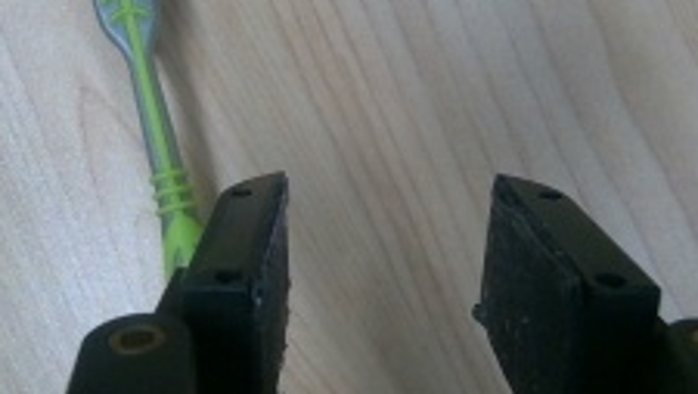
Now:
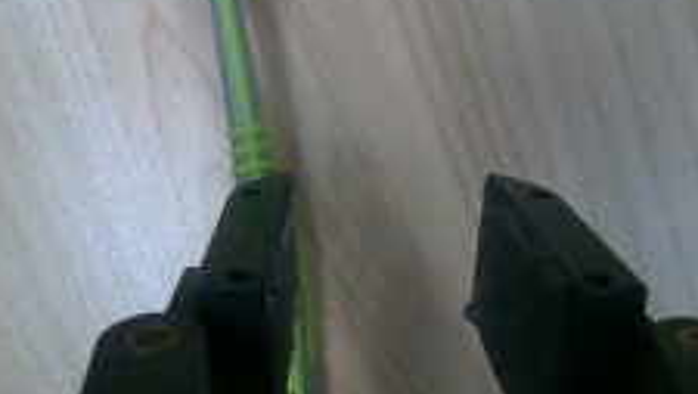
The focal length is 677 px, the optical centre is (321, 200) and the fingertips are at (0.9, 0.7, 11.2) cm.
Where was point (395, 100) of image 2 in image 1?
[302, 144]
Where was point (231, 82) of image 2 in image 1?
[150, 134]
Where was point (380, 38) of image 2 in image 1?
[283, 92]
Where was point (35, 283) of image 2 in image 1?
out of view
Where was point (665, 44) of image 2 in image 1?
[529, 78]
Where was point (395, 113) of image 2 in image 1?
[303, 155]
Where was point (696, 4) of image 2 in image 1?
[550, 43]
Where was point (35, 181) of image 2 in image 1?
out of view
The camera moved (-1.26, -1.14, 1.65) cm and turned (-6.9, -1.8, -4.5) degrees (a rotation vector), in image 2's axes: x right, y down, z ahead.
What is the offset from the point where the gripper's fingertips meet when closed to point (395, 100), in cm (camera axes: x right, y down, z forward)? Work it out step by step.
In image 1: (302, 144)
Lens distortion: small
Without the rotation = (302, 144) rotated by (6.9, 1.8, 4.5) degrees = (331, 60)
Parallax in x = 331 - 395 = -64 px
Pixels from centre = 331 - 321 = 10 px
Depth = (focal length * move right - pixels from centre * move ahead) / parallax = (677 * (-1.26) - 10 * 1.65) / (-64) = (-853.02 - 16.5) / (-64) = -869.52 / (-64) = 13.6 cm
Right of the camera = (x - centre x) * depth / focal length = (395 - 321) * 13.6 / 677 = 1.5 cm
Down from the camera = (y - centre y) * depth / focal length = (100 - 200) * 13.6 / 677 = -2.0 cm
Offset = (right, down, depth) - fingertips = (1.5, -2.0, 13.6) - (0.9, 0.7, 11.2) = (0.6, -2.7, 2.4) cm
Between the fingers? no
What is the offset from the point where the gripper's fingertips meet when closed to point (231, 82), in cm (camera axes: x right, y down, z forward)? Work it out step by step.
In image 1: (150, 134)
Lens distortion: small
Without the rotation = (150, 134) rotated by (6.9, 1.8, 4.5) degrees = (178, 39)
Parallax in x = 178 - 231 = -53 px
Pixels from centre = 178 - 321 = -143 px
Depth = (focal length * move right - pixels from centre * move ahead) / parallax = (677 * (-1.26) - (-143) * 1.65) / (-53) = (-853.02 - (-235.95)) / (-53) = -617.07 / (-53) = 11.6 cm
Right of the camera = (x - centre x) * depth / focal length = (231 - 321) * 11.6 / 677 = -1.5 cm
Down from the camera = (y - centre y) * depth / focal length = (82 - 200) * 11.6 / 677 = -2.0 cm
Offset = (right, down, depth) - fingertips = (-1.5, -2.0, 11.6) - (0.9, 0.7, 11.2) = (-2.4, -2.7, 0.4) cm
Between the fingers? no
